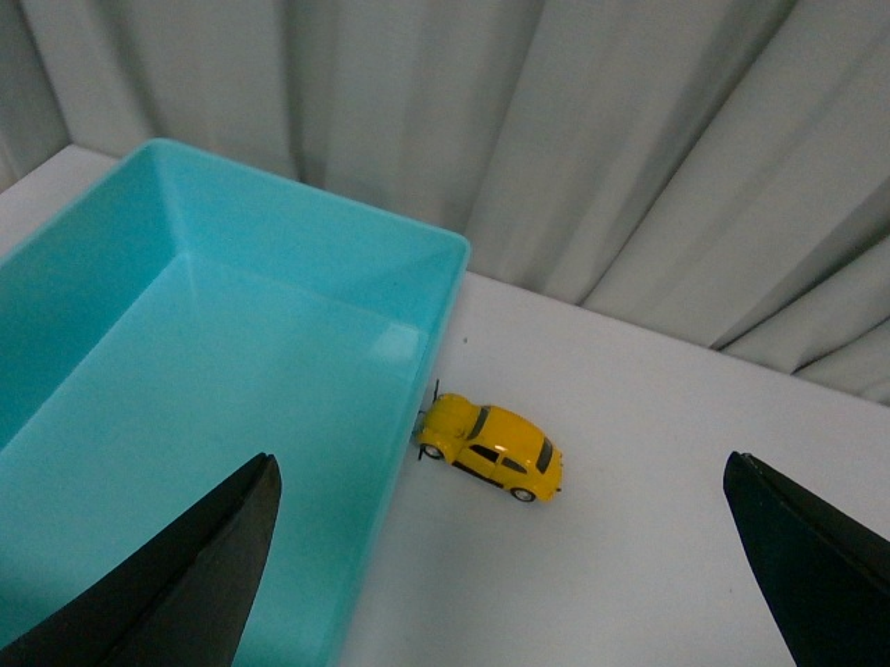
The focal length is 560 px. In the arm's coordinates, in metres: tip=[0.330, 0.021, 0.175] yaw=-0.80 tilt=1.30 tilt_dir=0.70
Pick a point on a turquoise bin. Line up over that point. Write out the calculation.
Turquoise bin: pixel (214, 311)
Spot straight below the gripper: below the image
Offset right in the image ≈ -0.133 m
Offset up in the image ≈ 0.265 m
Image right, in the arm's axes = (cos(yaw), sin(yaw)) = (cos(-0.80), sin(-0.80)) = (0.697, -0.717)
Image up, in the arm's axes = (-sin(yaw), cos(yaw)) = (0.717, 0.697)
Move = offset right × image right + offset up × image up = -0.133 × (0.697, -0.717) + 0.265 × (0.717, 0.697) = (0.097, 0.280) m
Target = tip + move = (0.330, 0.021) + (0.097, 0.280) = (0.427, 0.301) m
Distance to move = √(0.097² + 0.280²) = 0.296 m
Already lined up (within 0.02 m)? 0.296 ≥ 0.02, so no
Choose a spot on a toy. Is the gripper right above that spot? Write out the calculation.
Toy: pixel (487, 441)
Spot straight below the gripper: below the image
Offset right in the image ≈ 0.078 m
Offset up in the image ≈ 0.157 m
Image right, in the arm's axes = (cos(yaw), sin(yaw)) = (cos(-0.80), sin(-0.80)) = (0.697, -0.717)
Image up, in the arm's axes = (-sin(yaw), cos(yaw)) = (0.717, 0.697)
Move = offset right × image right + offset up × image up = 0.078 × (0.697, -0.717) + 0.157 × (0.717, 0.697) = (0.167, 0.054) m
Target = tip + move = (0.330, 0.021) + (0.167, 0.054) = (0.497, 0.075) m
Distance to move = √(0.167² + 0.054²) = 0.176 m
Lined up (within 0.02 m)? 0.176 ≥ 0.02, so no
